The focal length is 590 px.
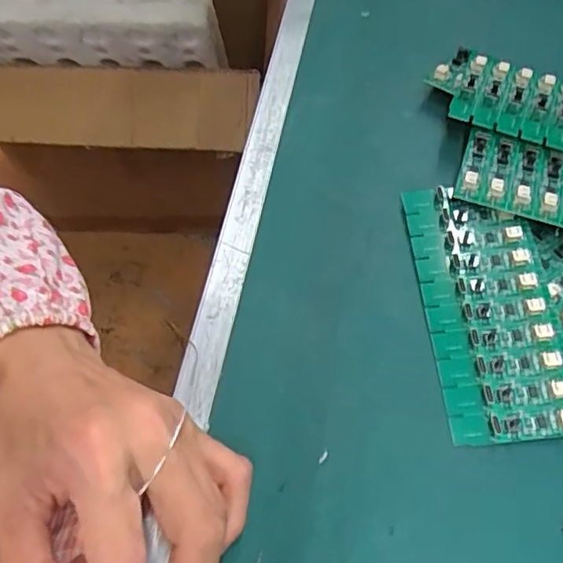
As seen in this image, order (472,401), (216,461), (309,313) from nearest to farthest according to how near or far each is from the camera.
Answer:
(216,461) → (472,401) → (309,313)

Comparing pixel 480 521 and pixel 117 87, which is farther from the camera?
pixel 117 87

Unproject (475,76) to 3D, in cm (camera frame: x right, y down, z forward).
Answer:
(11.8, -12.4, 35.1)

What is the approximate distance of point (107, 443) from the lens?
204mm

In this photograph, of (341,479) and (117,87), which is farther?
(117,87)

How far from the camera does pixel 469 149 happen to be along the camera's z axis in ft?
1.074

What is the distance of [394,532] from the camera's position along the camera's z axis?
0.252m

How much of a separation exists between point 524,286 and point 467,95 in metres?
0.120

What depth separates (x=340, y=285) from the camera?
308 mm

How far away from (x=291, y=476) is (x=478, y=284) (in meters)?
0.132

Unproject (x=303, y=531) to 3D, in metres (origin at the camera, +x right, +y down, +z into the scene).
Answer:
(0.009, 0.105, 0.249)

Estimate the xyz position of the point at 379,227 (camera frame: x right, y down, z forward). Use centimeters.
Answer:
(5.4, -3.0, 32.3)

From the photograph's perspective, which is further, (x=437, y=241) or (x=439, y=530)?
(x=437, y=241)

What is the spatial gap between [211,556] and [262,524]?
0.049 meters

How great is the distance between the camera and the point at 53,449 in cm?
20.6

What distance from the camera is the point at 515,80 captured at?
35.0 cm

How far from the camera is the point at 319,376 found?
0.282 metres

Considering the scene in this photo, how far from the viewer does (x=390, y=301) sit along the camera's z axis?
0.301 metres

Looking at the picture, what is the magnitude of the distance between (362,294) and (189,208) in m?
0.786

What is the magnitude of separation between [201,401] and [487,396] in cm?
13.3

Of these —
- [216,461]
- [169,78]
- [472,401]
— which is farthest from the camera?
[169,78]

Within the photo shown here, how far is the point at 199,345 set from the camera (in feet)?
0.959

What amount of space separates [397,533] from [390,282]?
121 millimetres
